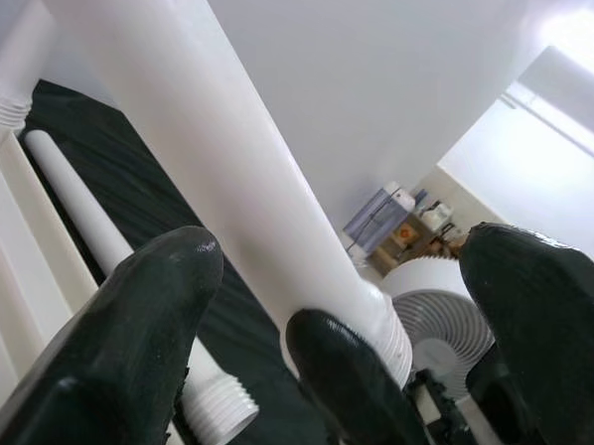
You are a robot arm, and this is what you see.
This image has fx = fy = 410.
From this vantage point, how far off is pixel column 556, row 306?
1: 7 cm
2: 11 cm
1
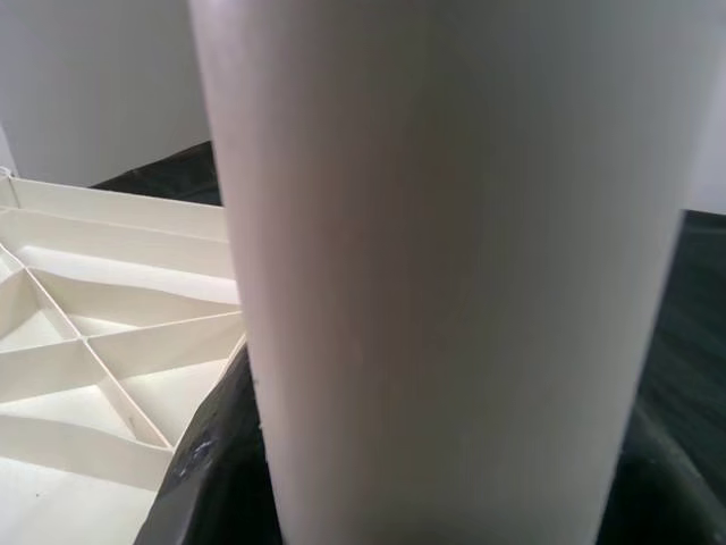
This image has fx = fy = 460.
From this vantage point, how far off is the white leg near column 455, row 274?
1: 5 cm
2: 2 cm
1
